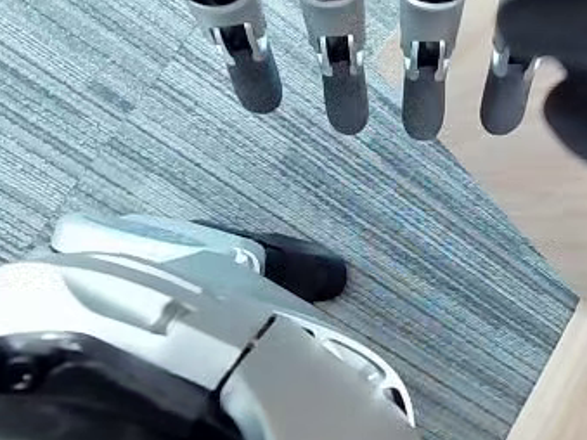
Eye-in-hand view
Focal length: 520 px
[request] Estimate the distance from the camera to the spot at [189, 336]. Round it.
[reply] around 13cm
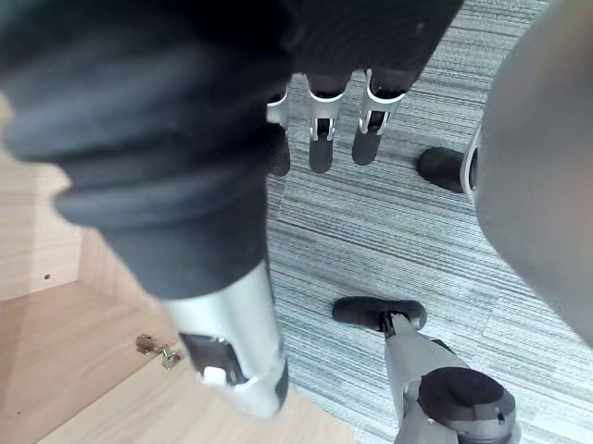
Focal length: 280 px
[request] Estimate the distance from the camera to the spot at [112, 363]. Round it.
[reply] around 49cm
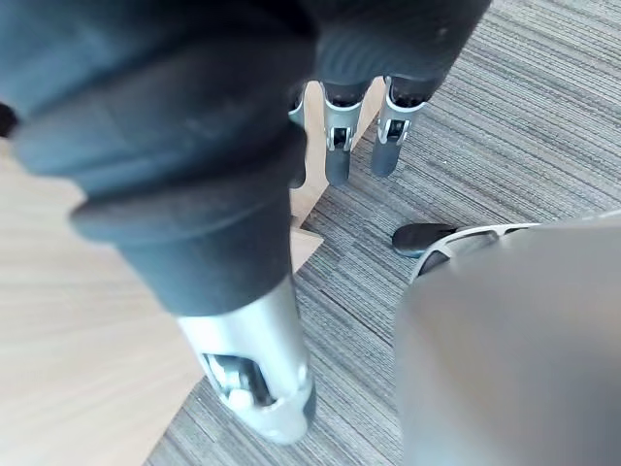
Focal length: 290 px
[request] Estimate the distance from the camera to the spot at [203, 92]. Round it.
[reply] around 4cm
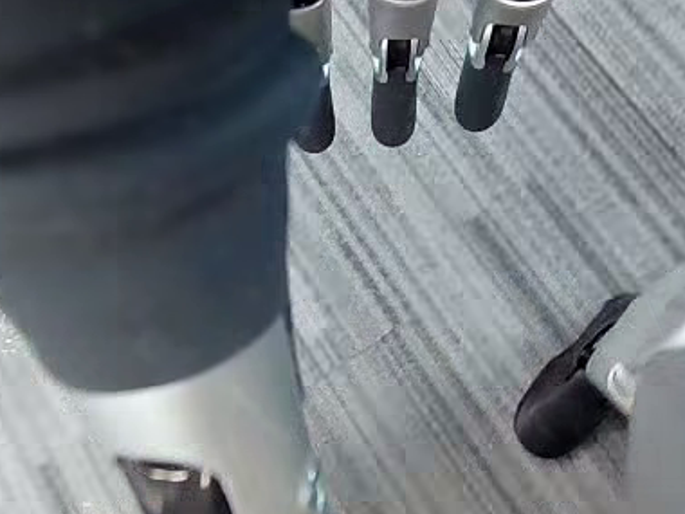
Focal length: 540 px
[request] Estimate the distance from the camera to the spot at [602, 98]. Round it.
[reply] around 58cm
